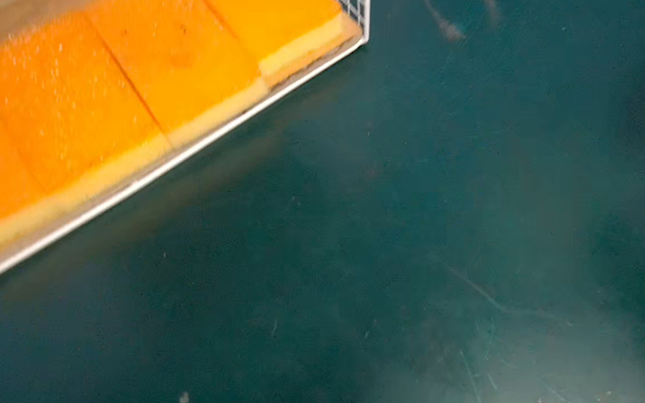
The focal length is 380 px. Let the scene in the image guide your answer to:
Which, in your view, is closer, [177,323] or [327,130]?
[177,323]

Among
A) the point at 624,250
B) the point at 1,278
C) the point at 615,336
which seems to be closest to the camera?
the point at 615,336

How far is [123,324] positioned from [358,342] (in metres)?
0.133

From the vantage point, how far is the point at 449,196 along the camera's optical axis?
0.240 meters

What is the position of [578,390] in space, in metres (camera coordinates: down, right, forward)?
(0.096, 0.140, 0.181)

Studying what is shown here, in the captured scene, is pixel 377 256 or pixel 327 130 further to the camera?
pixel 327 130

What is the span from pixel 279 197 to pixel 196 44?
0.335 ft

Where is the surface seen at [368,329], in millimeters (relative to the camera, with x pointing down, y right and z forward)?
(69, 27, 207)

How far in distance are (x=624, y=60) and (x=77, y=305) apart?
405mm

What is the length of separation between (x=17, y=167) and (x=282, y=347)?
17.1cm

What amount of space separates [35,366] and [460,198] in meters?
0.260

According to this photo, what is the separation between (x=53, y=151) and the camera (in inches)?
9.27

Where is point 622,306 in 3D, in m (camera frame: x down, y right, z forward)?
(0.057, 0.178, 0.199)

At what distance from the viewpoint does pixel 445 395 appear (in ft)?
0.613

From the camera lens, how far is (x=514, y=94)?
27.3cm

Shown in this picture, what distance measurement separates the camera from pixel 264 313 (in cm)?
21.7

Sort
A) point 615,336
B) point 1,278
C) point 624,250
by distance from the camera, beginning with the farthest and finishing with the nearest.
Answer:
point 1,278, point 624,250, point 615,336

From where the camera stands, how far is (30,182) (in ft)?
0.748

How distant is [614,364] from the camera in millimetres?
186

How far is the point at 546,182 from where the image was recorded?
0.787ft

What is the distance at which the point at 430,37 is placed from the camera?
30.2 centimetres

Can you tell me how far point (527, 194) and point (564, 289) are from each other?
0.061m
